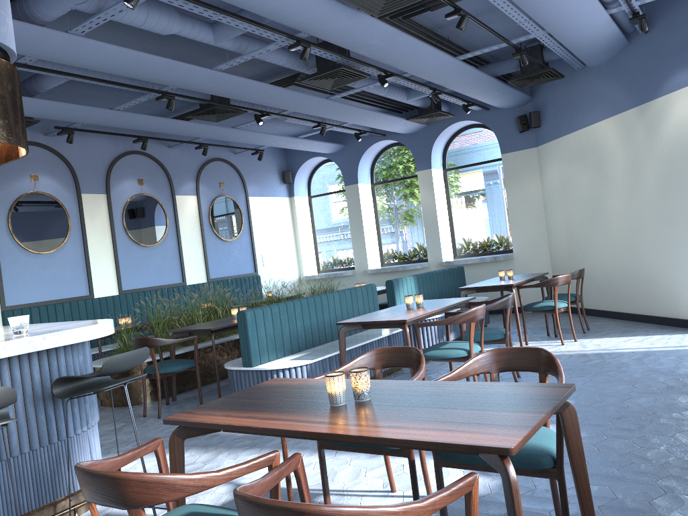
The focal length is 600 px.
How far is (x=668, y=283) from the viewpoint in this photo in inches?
280

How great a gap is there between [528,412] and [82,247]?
8.03 m

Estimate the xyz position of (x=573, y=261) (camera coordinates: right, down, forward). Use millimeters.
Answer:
(3476, 56, 9026)

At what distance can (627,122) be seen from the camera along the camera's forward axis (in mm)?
7455

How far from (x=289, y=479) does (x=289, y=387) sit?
0.56 meters

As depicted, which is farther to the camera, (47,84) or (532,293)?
(532,293)

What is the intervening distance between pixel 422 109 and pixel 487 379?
614cm

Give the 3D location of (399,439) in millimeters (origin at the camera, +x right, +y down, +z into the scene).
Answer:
(165, 541, 1775)

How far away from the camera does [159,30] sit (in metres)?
5.38

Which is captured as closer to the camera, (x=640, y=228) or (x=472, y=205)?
(x=640, y=228)

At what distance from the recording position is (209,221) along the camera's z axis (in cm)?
1064

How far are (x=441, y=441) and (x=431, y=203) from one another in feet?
30.5

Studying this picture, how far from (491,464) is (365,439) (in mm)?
382

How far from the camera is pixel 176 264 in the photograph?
9.95m

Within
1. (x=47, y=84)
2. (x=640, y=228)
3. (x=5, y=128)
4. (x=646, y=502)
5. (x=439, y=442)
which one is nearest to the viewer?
(x=439, y=442)

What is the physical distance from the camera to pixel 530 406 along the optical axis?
1948 millimetres

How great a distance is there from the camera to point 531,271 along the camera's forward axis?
9.86 meters

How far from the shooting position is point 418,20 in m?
6.86

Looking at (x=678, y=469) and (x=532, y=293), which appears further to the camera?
(x=532, y=293)

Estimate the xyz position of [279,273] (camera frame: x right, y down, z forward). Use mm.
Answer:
(-1313, 320, 12066)

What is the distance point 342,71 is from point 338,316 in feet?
9.37

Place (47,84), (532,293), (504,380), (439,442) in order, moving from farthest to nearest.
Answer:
(532,293)
(47,84)
(504,380)
(439,442)

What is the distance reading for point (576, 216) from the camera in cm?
880
